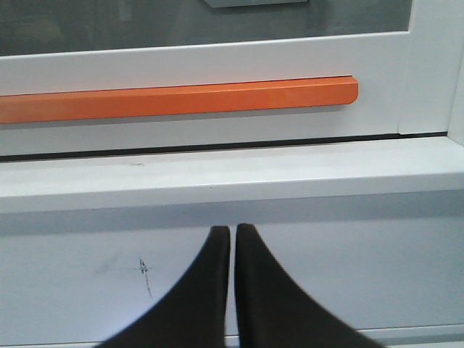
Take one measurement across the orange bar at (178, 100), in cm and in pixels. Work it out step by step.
Physical span ≈ 3.0 cm
Edge pixels: (178, 86), (179, 114)
Span in the image = sqrt((179 - 178)^2 + (114 - 86)^2) = 28 px
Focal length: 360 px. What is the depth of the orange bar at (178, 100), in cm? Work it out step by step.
Depth = focal length * physical span / span in the image = 360 * 3.0 / 28 = 38.6 cm
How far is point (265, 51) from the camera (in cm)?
35.9
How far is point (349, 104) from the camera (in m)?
0.38
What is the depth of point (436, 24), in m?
0.34
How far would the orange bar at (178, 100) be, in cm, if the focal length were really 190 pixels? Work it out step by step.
Depth = focal length * physical span / span in the image = 190 * 3.0 / 28 = 20.4 cm
